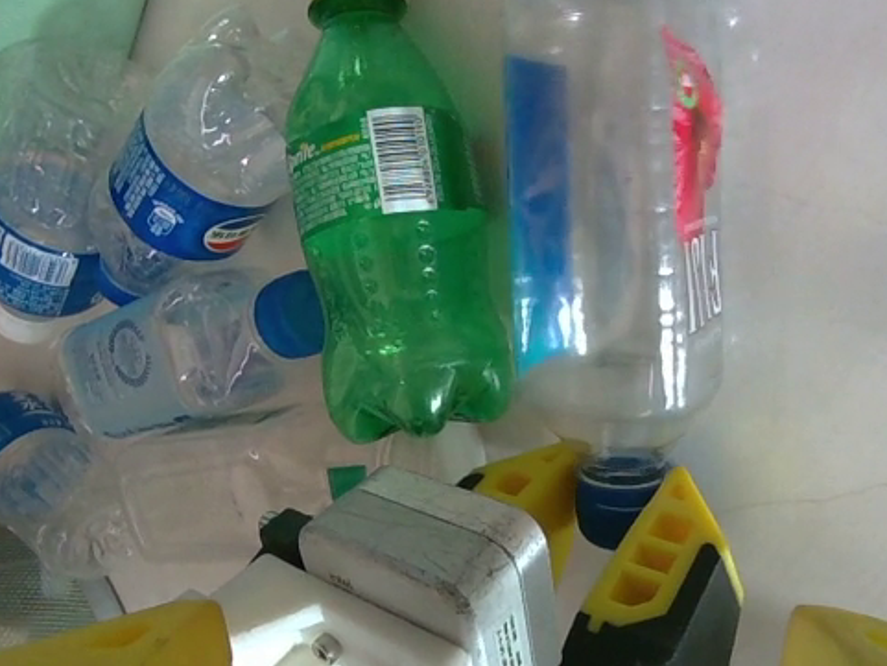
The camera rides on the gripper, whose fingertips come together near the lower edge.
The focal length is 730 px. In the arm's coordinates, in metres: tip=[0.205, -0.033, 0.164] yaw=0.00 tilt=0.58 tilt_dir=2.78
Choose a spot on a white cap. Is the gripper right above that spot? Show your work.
White cap: pixel (23, 331)
Where the gripper would land: (768, 372)
Error right in the picture ≈ -0.365 m
Error up in the picture ≈ -0.020 m (measured parallel to the ground, though from here the point appears above the landing spot)
Picture right, in the arm's axes = (cos(yaw), sin(yaw)) = (cos(0.00), sin(0.00)) = (1.000, 0.000)
Picture up, in the arm's axes = (-sin(yaw), cos(yaw)) = (0.000, 1.000)
Move = error right · picture right + error up · picture up = -0.365 · (1.000, 0.000) + (-0.020) · (0.000, 1.000) = (-0.365, -0.020) m
Goal = tip + move = (0.205, -0.033) + (-0.365, -0.020) = (-0.160, -0.053) m
Distance to move = √((-0.365)² + (-0.020)²) = 0.366 m
Lined up (within 0.02 m)? 0.366 ≥ 0.02, so no
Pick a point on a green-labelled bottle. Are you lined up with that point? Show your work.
Green-labelled bottle: pixel (391, 220)
Where the gripper would land: (768, 372)
Error right in the picture ≈ -0.099 m
Error up in the picture ≈ 0.045 m
Picture right, in the arm's axes = (cos(yaw), sin(yaw)) = (cos(0.00), sin(0.00)) = (1.000, 0.000)
Picture up, in the arm's axes = (-sin(yaw), cos(yaw)) = (0.000, 1.000)
Move = error right · picture right + error up · picture up = -0.099 · (1.000, 0.000) + 0.045 · (0.000, 1.000) = (-0.099, 0.045) m
Goal = tip + move = (0.205, -0.033) + (-0.099, 0.045) = (0.106, 0.012) m
Distance to move = √((-0.099)² + 0.045²) = 0.109 m
Lined up (within 0.02 m)? 0.109 ≥ 0.02, so no
